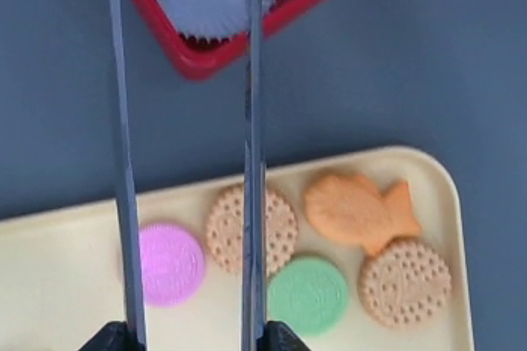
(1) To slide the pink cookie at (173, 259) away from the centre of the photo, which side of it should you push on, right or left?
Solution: right
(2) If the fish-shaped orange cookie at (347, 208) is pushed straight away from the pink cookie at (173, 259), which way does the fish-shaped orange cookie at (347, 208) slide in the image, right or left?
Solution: right
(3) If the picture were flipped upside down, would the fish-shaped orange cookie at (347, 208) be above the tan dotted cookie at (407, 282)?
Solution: no
